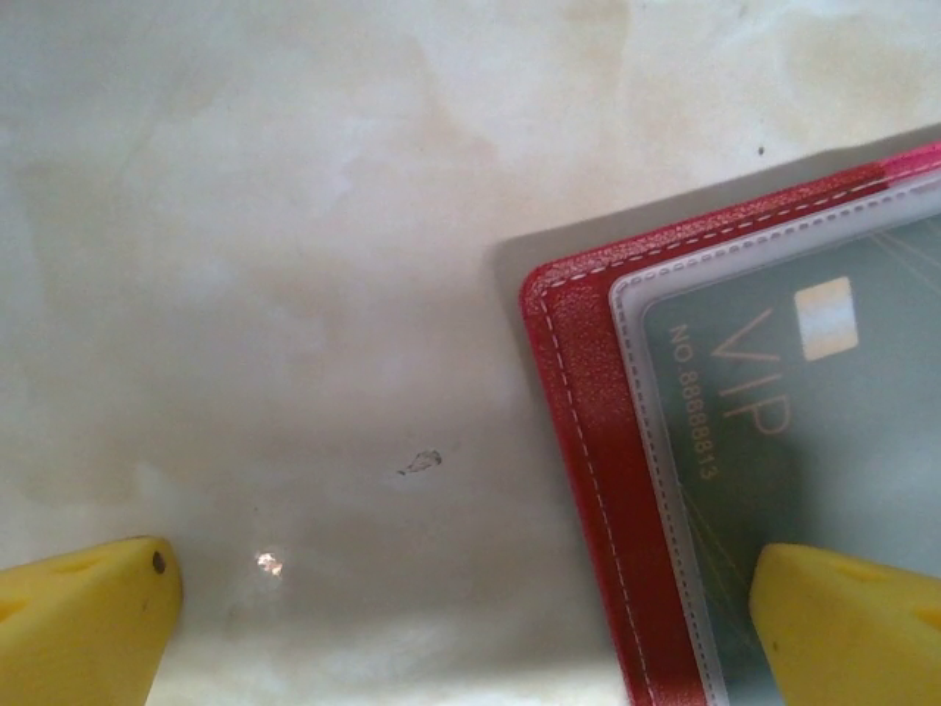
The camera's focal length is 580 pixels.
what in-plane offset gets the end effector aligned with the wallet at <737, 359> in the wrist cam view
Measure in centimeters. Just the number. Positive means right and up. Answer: (4.0, 3.4)
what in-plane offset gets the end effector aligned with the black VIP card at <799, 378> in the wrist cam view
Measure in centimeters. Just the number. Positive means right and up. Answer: (5.0, 3.1)
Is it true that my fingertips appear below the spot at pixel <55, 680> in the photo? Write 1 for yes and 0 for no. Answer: 0
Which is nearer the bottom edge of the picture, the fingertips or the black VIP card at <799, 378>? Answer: the fingertips
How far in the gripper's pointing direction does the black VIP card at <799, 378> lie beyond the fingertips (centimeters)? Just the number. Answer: 0.8
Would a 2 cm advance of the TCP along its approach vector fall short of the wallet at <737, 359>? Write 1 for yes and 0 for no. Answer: 0
